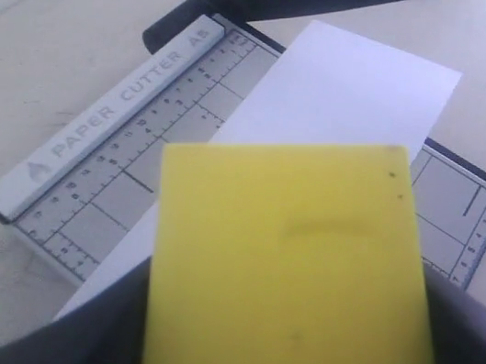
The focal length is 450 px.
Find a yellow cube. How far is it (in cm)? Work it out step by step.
Position in the image: (287, 278)
Endpoints: (150, 283), (423, 278)
Apparent span = √((423 − 150)² + (283 − 278)²) = 273 px
Real span ≈ 6.0 cm
Depth = focal length × real span / apparent span = 450 × 6.0 / 273 = 9.9 cm
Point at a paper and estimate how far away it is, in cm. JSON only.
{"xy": [340, 91], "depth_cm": 28.5}
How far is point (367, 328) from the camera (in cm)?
9.6
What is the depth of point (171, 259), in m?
0.099
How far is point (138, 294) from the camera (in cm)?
9.3
